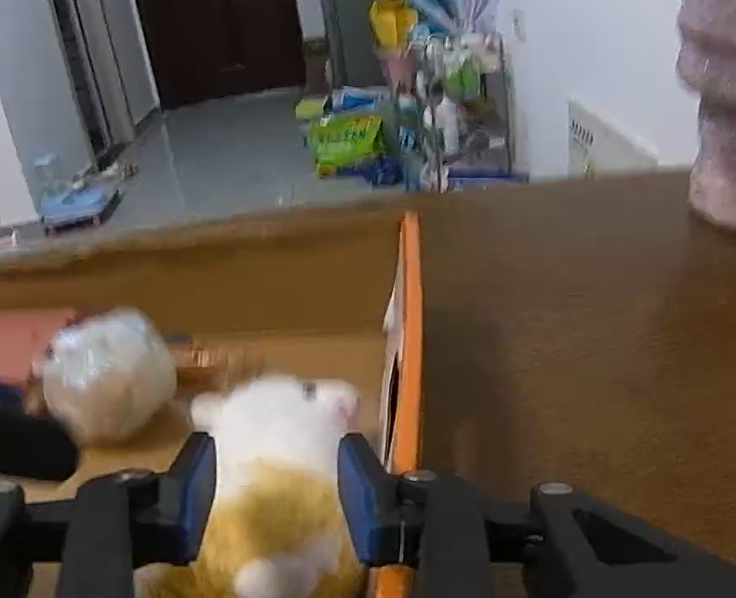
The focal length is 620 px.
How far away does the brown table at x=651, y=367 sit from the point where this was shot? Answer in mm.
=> 297 mm.
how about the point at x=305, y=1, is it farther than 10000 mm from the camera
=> No.
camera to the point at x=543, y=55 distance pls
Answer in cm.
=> 145.6 cm.
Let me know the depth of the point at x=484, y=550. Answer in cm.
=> 7.6 cm.
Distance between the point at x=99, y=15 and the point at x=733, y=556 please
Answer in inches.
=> 165.1 in.
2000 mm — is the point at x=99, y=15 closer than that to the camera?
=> No.
